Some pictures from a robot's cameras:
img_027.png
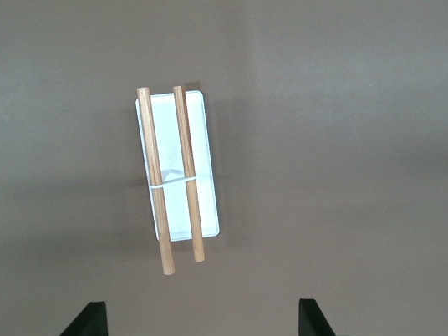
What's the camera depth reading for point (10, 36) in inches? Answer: Approx. 19.3 in
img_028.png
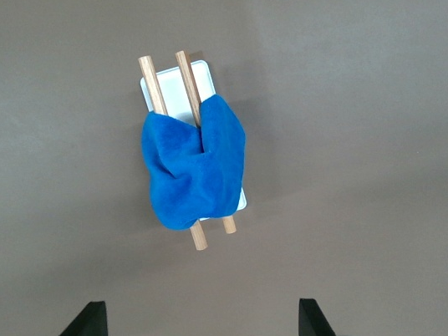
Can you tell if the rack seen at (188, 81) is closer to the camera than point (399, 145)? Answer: Yes
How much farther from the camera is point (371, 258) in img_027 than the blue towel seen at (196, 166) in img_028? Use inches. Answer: 9.2 in
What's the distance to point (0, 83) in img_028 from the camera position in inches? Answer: Approx. 19.3 in
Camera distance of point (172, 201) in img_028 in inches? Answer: Approx. 14.3 in
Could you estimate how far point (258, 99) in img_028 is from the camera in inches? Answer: Approx. 20.0 in
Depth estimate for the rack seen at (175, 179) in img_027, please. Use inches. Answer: Approx. 20.2 in
